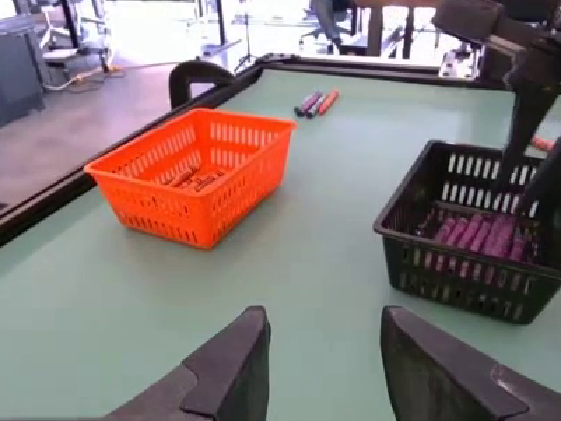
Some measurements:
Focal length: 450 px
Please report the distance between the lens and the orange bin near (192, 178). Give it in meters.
0.457 m
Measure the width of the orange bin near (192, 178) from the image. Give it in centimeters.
17.3 cm
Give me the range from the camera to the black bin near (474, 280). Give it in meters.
0.280 m
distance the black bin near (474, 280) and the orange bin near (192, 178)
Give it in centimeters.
29.0 cm
